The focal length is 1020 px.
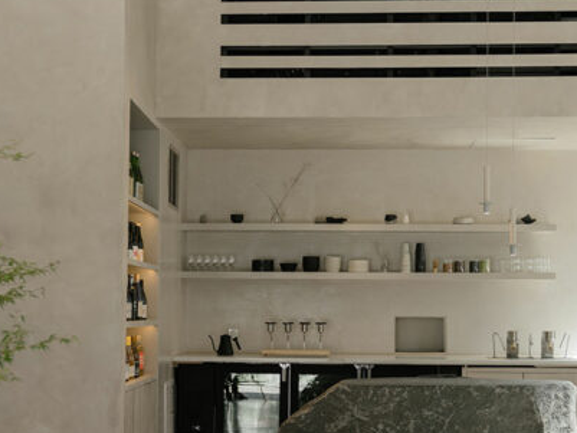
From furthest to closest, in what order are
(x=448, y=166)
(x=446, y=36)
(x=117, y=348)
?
(x=448, y=166), (x=446, y=36), (x=117, y=348)

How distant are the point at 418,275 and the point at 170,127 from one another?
2.37m

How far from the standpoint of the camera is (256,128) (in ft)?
25.8

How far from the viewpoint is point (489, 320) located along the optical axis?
8.72 metres

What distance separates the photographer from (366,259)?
8744mm

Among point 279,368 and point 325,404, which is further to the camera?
point 279,368

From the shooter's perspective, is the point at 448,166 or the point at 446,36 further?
the point at 448,166

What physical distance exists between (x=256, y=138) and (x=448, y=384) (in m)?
2.95

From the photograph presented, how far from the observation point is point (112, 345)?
19.8ft

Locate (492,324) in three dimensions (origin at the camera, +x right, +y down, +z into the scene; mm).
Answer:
(1753, 925, 8701)

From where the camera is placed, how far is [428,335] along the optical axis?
8.80 m

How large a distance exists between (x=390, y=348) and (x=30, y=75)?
4037 mm

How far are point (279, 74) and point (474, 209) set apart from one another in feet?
7.67

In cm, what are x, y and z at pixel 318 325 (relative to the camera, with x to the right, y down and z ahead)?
(26, 94, 877)

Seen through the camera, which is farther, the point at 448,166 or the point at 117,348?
the point at 448,166

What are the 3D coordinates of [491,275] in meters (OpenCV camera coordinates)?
(1.66, 0.48, 8.34)

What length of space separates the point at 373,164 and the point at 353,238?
2.15 feet

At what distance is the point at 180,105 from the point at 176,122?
0.23 m

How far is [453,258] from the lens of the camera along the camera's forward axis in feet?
28.8

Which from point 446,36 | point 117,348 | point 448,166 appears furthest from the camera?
point 448,166

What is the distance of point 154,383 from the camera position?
23.5ft

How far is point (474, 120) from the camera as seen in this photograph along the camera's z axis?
746 cm

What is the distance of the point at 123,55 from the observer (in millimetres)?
6213
